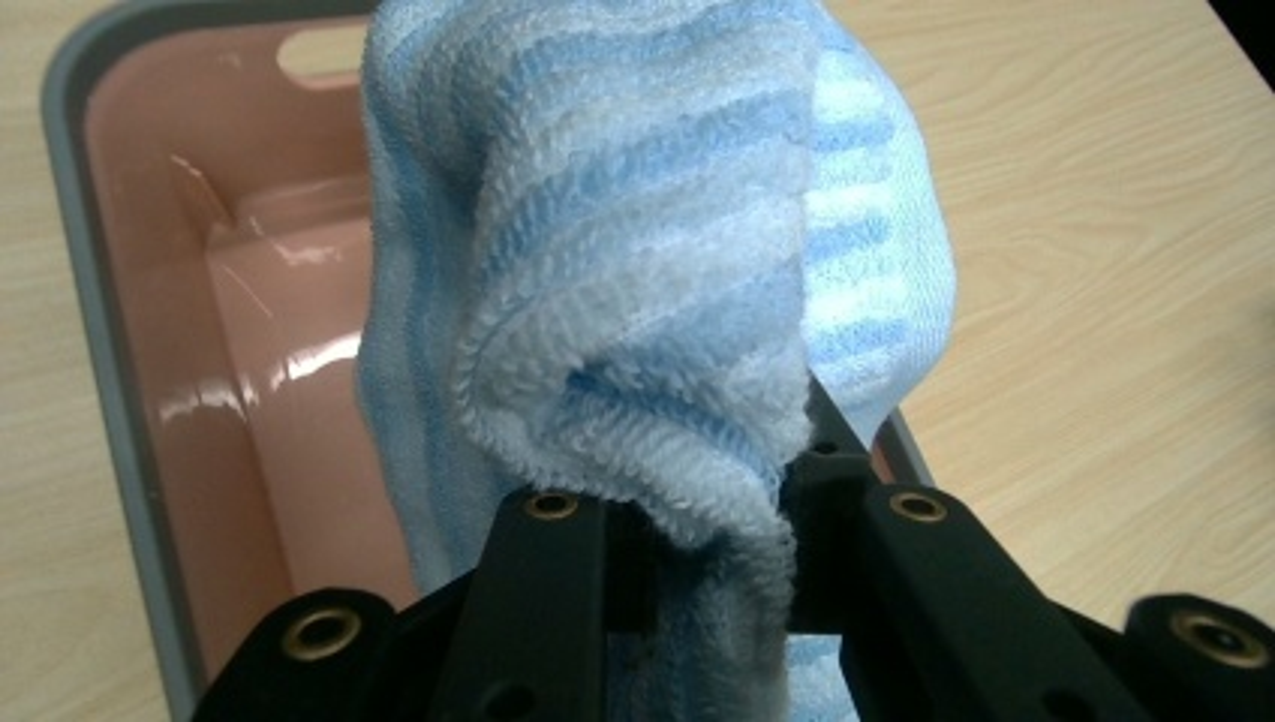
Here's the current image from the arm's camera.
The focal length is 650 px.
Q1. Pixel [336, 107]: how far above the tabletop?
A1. Around 42 millimeters.

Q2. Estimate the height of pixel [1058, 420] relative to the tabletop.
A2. Around 0 millimeters.

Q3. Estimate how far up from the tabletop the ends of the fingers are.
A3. Around 149 millimeters.

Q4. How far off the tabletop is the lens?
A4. Around 250 millimeters.

